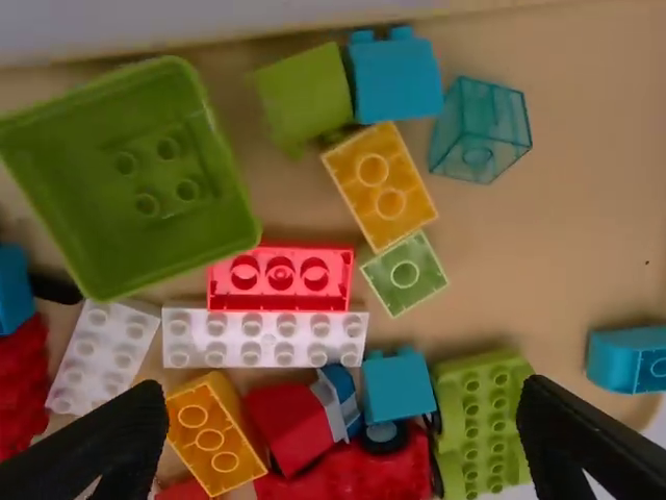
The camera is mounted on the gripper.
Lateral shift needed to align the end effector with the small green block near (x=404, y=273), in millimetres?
right 28 millimetres
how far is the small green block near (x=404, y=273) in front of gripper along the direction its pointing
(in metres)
about 0.092 metres
